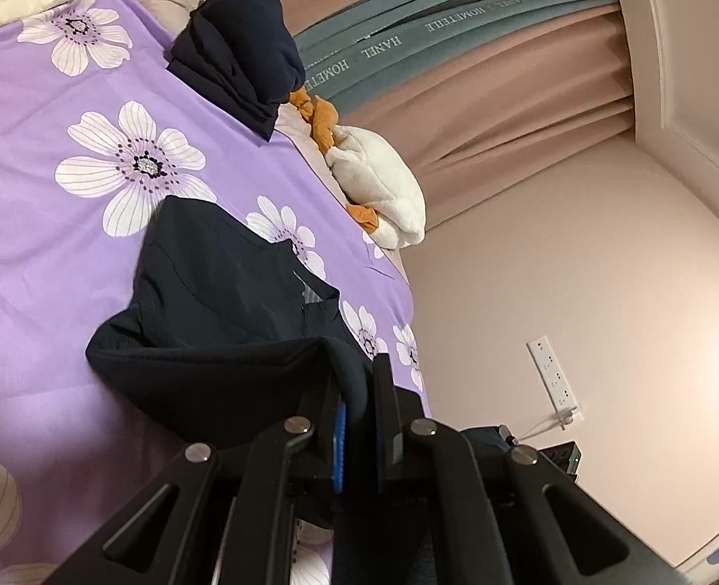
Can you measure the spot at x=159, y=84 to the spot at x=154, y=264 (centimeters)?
35.9 cm.

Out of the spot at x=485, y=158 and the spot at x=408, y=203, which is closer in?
The spot at x=408, y=203.

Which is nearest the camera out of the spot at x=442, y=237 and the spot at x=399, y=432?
The spot at x=399, y=432.

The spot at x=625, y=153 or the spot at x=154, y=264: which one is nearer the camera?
The spot at x=154, y=264.

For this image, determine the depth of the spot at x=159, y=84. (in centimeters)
38.1 cm.

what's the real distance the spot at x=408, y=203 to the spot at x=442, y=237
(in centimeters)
91.8 cm.

